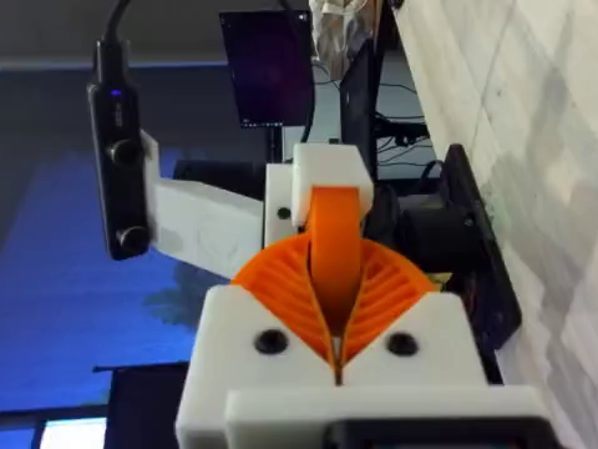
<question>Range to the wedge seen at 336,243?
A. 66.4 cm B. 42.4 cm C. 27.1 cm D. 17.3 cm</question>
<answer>D</answer>
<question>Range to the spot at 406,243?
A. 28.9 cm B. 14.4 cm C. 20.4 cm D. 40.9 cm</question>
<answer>D</answer>
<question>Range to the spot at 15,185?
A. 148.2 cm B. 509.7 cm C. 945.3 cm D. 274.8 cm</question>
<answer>D</answer>
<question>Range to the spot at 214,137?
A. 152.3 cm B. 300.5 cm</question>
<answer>B</answer>
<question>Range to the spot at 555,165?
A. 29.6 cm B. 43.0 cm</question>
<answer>A</answer>
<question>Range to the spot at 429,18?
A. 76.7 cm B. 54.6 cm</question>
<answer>B</answer>
